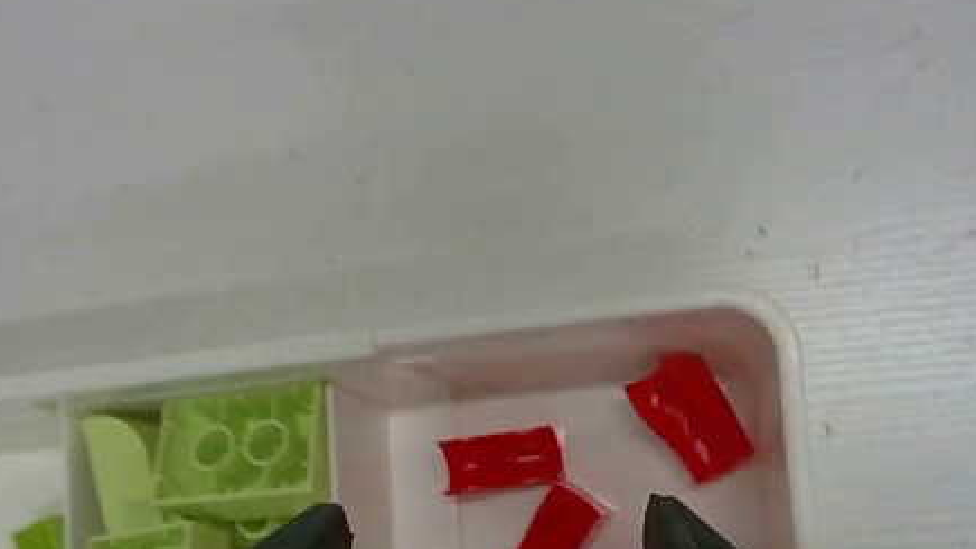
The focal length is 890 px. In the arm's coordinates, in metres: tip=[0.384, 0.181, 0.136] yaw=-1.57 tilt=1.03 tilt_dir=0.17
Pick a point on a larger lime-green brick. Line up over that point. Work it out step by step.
Larger lime-green brick: at (240, 456)
Where the gripper would land: (599, 522)
Error right in the picture ≈ -0.090 m
Error up in the picture ≈ 0.018 m
Picture right, in the arm's axes = (cos(yaw), sin(yaw)) = (cos(-1.57), sin(-1.57)) = (0.001, -1.000)
Picture up, in the arm's axes = (-sin(yaw), cos(yaw)) = (1.000, 0.001)
Move = error right × picture right + error up × picture up = -0.090 × (0.001, -1.000) + 0.018 × (1.000, 0.001) = (0.018, 0.090) m
Target = tip + move = (0.384, 0.181) + (0.018, 0.090) = (0.402, 0.271) m
Length of the move = √(0.018² + 0.090²) = 0.092 m
Lined up to begin with (within 0.02 m)? 0.092 ≥ 0.02, so no
